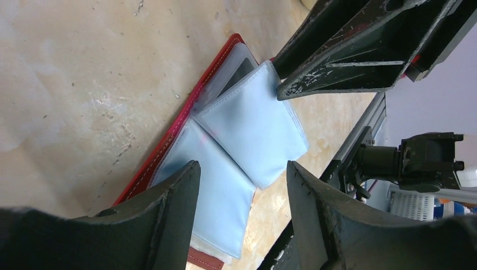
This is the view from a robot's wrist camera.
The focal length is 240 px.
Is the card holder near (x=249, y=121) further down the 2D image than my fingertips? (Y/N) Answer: N
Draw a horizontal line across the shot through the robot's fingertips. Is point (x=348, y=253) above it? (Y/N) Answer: N
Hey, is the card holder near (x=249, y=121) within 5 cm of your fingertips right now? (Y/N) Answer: Y
